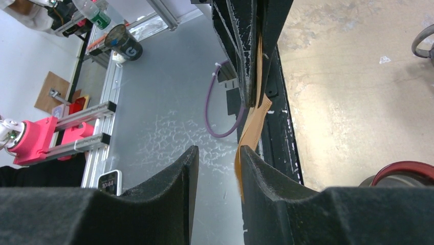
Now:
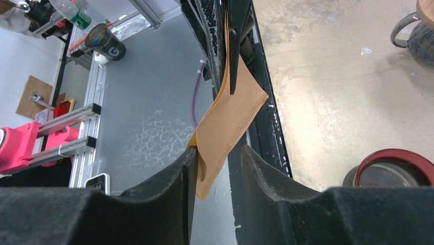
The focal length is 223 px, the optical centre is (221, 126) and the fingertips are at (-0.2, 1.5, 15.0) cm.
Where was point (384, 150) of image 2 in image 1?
[401, 162]
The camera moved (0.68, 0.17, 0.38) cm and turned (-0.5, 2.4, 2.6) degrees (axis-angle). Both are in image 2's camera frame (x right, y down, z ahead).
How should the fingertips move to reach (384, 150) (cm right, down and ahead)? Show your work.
In image 1: (401, 162)
Lens distortion: small
Without the rotation = (401, 162) rotated by (0.5, -2.4, -2.6) degrees = (387, 151)
Parallax in x = 387 − 384 = 3 px, too small to triangulate
Depth by eye ≈ 23.9 cm
Right of the camera ≈ 17.8 cm
Down from the camera ≈ 2.6 cm
Offset = (right, down, depth) − fingertips = (17.8, 2.6, 23.9) − (-0.2, 1.5, 15.0) = (18.0, 1.1, 8.9) cm
Between the fingers? no
